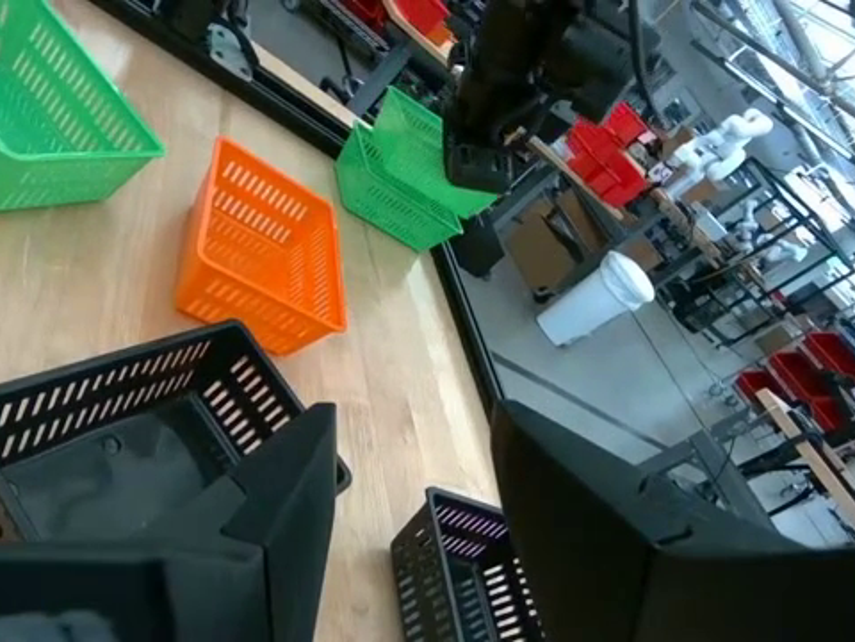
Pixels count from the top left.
**For alignment with the black basket @ column 102, row 437, how much vertical motion in the tool frame does the gripper need? Report lengths in cm. Number only. Count up as positive.**
-9.6

**Along the tool's pointing axis, how far past the tip is the orange basket @ column 260, row 266? Report lengths in cm. Number only.**
35.6

**Distance of the black basket @ column 102, row 437 from the lens? Report lengths in cm. Number only.**
28.5

**The orange basket @ column 260, row 266 on the left side of the tool? (Y/N)**
Y

**To get my fingers lined up with the black basket @ column 102, row 437, which way and how far do I move sideways? Report lengths in cm. Number only. Use signs: + is right.**
-13.6

